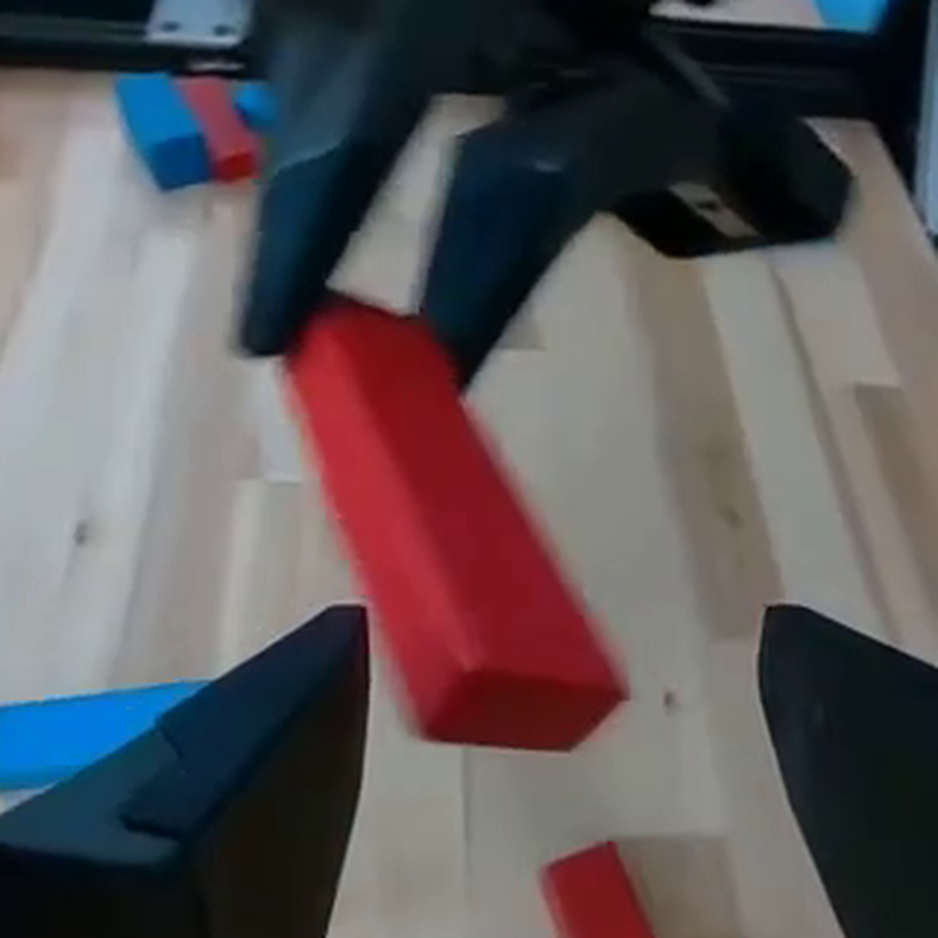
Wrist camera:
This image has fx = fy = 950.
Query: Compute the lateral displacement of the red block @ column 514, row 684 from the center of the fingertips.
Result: Left: 0.5 cm.
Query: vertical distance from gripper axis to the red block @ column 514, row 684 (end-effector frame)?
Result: Down: 0.6 cm.
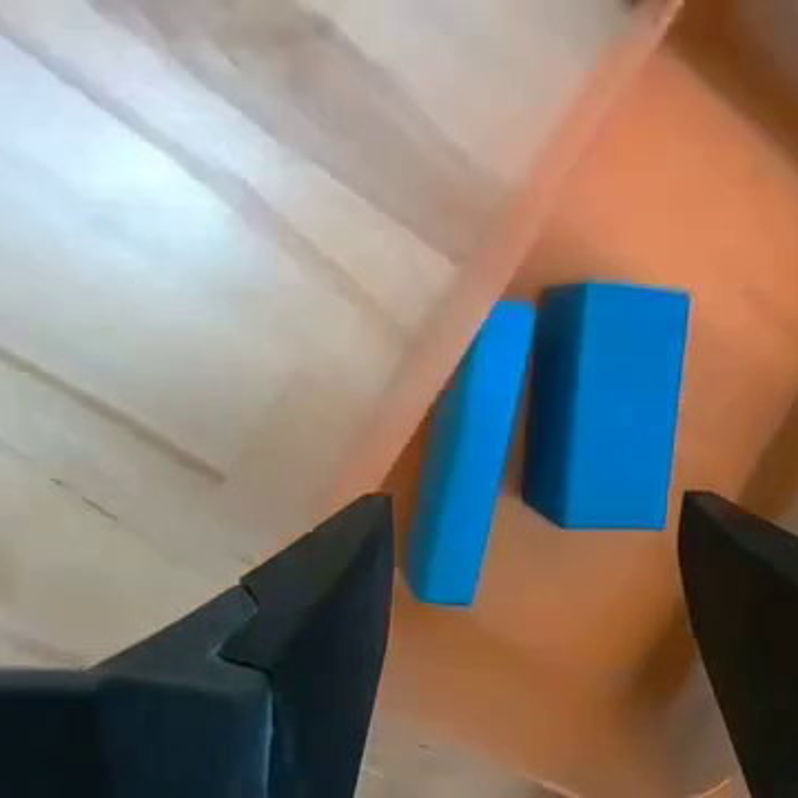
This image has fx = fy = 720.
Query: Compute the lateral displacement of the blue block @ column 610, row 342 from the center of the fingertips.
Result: Right: 2.4 cm.
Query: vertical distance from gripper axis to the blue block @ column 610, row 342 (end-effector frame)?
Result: Up: 0.9 cm.
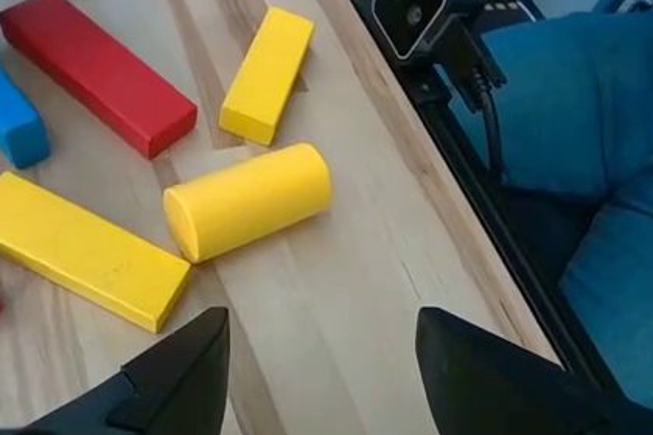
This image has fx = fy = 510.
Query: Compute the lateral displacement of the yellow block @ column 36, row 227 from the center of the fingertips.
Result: Left: 9.4 cm.
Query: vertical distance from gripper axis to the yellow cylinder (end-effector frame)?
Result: Up: 0.8 cm.
